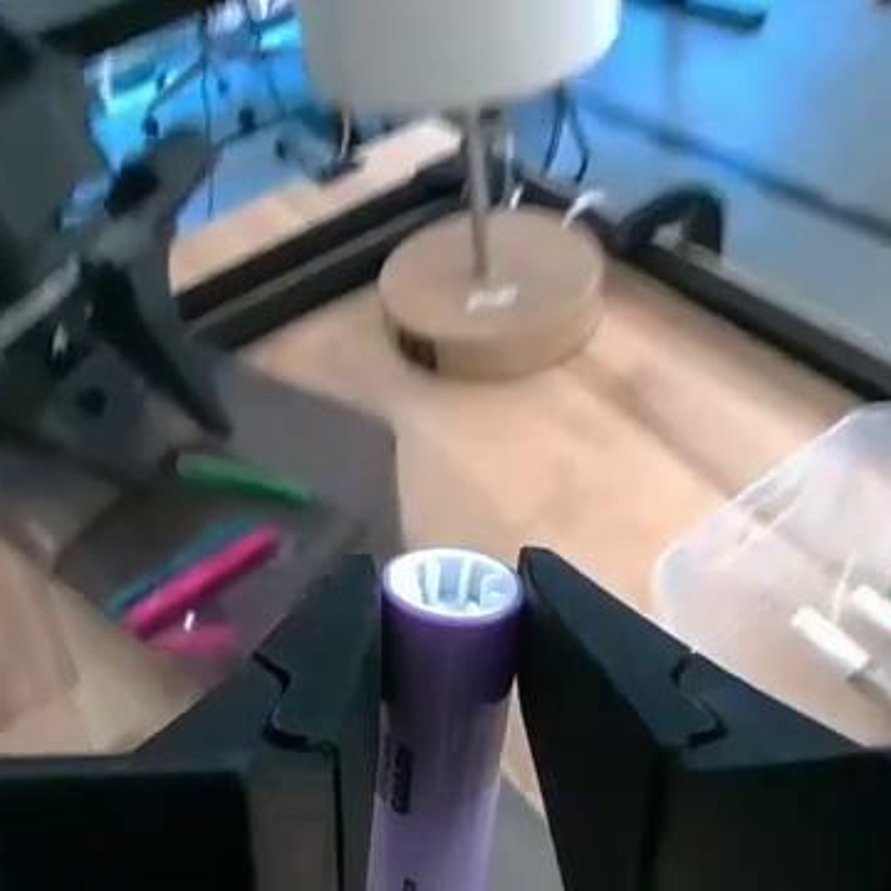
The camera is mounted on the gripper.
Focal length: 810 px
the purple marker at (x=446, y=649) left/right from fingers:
3 mm to the left
